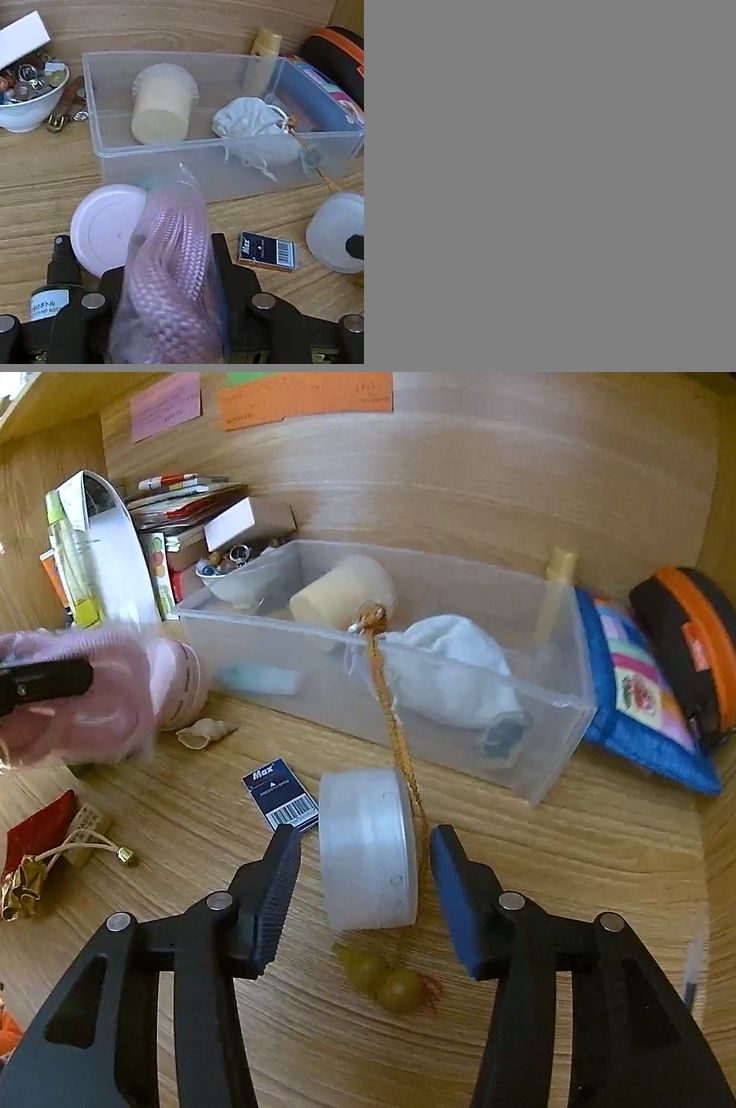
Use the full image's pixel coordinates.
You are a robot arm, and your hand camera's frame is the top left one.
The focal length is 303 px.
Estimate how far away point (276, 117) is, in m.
0.306
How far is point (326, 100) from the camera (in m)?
0.332
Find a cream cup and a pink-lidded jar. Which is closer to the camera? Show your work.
Cream cup: pixel (163, 102), depth: about 26.5 cm
Pink-lidded jar: pixel (107, 225), depth: about 16.7 cm
Comparison: 16.7 < 26.5
Closer: pink-lidded jar
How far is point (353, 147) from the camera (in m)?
0.267
